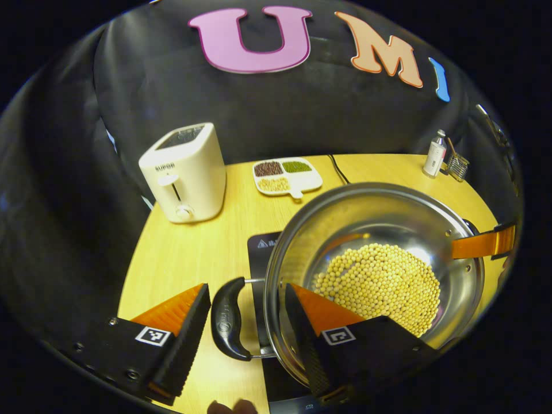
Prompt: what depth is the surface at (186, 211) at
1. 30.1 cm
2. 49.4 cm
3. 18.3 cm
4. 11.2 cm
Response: 1. 30.1 cm

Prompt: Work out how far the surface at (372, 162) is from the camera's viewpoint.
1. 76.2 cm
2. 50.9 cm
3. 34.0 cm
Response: 2. 50.9 cm

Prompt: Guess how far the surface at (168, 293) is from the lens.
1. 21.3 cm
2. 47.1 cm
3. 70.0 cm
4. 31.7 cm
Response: 1. 21.3 cm

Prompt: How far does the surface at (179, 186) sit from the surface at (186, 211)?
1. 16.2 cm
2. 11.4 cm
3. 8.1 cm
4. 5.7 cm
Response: 4. 5.7 cm

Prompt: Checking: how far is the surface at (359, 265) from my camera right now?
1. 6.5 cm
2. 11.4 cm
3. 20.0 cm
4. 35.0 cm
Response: 3. 20.0 cm

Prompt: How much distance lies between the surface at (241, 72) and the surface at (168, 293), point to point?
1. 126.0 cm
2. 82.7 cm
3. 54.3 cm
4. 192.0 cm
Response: 3. 54.3 cm

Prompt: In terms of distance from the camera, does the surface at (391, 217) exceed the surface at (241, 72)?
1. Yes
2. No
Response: 2. No

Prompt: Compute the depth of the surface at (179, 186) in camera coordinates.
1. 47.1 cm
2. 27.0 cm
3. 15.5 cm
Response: 2. 27.0 cm

